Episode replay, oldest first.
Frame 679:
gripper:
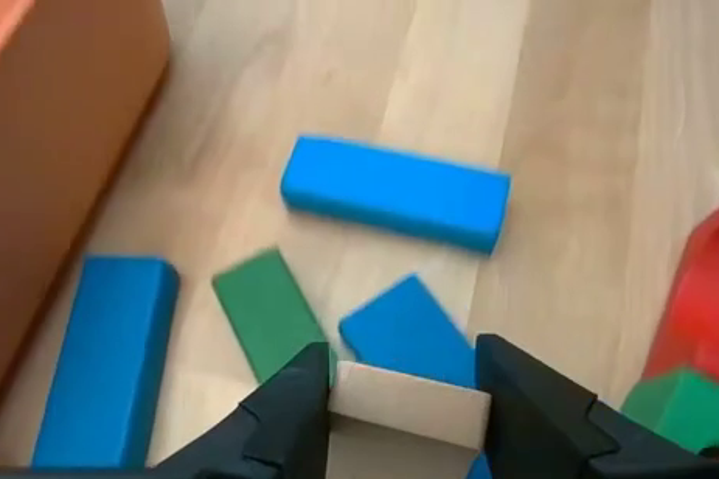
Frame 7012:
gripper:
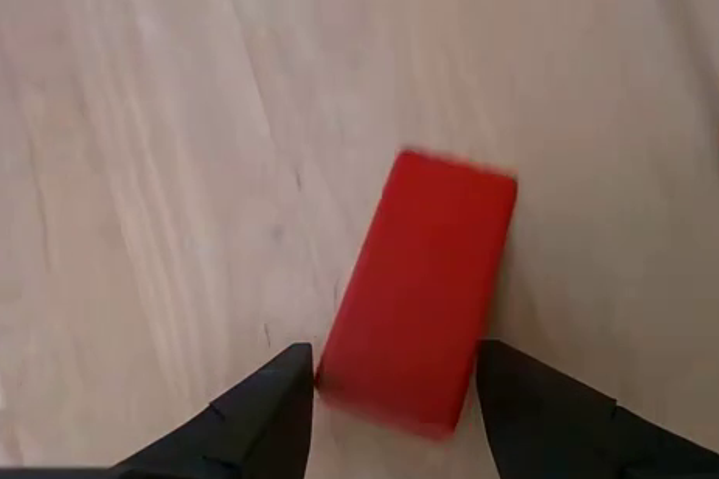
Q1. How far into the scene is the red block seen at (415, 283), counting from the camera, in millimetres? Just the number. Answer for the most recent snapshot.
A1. 103

